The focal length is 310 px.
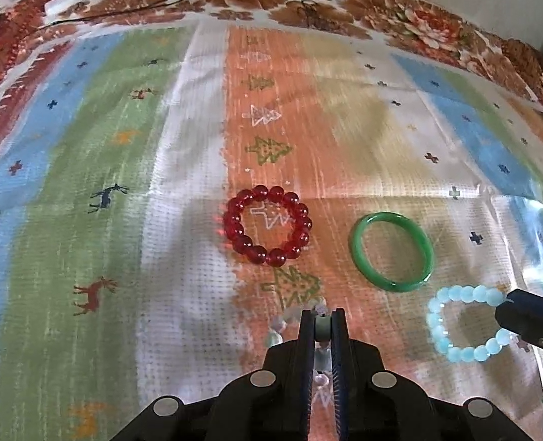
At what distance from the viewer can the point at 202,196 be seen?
0.25 metres

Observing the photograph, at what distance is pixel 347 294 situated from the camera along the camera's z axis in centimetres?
21.2

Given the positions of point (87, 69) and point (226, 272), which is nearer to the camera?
point (226, 272)

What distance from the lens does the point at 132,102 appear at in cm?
31.4

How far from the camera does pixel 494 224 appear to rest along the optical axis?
0.28 m

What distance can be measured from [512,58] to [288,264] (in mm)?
1107

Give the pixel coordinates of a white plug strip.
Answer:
[68, 1]

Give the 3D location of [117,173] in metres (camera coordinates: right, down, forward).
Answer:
(-0.136, -0.042, 0.247)

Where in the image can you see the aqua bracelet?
(465, 323)

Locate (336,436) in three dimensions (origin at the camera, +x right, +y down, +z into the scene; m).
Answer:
(0.034, 0.128, 0.149)

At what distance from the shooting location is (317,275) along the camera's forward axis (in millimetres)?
219

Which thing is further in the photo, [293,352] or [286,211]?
[286,211]

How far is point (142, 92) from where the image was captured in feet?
1.08

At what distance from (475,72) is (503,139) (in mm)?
372

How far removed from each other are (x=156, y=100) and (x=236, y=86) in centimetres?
9.9

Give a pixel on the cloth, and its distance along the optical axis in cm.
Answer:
(63, 214), 21.6 cm

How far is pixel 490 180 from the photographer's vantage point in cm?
32.0

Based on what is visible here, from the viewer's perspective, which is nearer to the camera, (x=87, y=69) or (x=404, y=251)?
(x=404, y=251)

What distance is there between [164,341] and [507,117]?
721 mm

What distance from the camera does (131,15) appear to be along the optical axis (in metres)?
0.50
